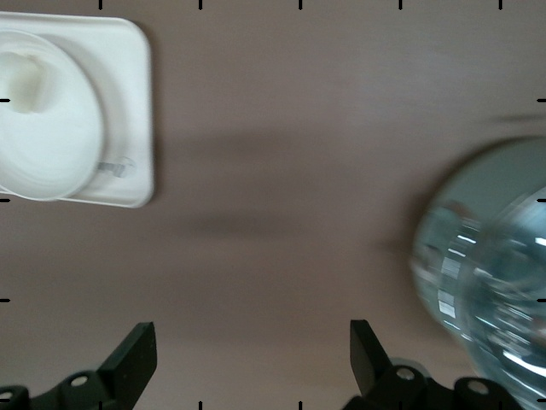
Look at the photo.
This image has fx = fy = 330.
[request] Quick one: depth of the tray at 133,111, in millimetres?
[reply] About 399 millimetres.
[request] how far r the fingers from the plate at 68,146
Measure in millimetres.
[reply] About 389 millimetres.
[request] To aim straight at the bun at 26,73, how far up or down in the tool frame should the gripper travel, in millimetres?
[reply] Up 195 millimetres.
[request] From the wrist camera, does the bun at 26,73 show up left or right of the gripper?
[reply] Left.
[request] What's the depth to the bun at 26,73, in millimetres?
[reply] About 405 millimetres.
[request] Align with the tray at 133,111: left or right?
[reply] Left.
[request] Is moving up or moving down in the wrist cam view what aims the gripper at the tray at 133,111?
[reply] Up.
